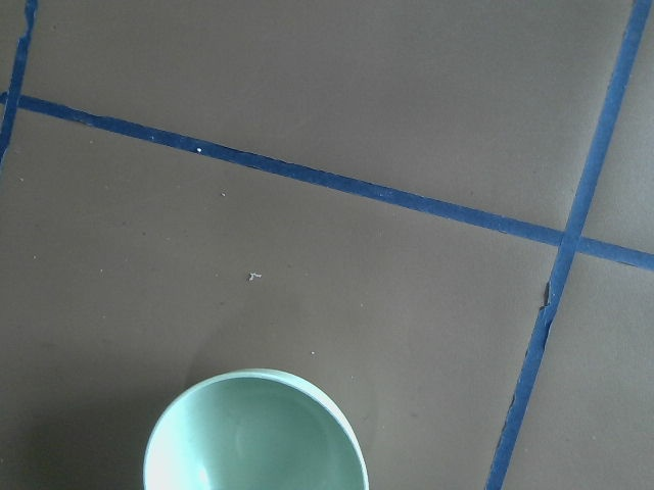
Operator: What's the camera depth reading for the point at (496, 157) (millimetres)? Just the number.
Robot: 302
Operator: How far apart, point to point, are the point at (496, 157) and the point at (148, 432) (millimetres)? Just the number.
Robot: 309
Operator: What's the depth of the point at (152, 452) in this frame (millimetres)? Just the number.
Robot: 287
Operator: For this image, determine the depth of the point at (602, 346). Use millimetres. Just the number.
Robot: 299
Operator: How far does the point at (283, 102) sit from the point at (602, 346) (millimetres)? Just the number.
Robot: 260
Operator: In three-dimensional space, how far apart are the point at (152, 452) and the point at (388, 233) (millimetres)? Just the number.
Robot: 201
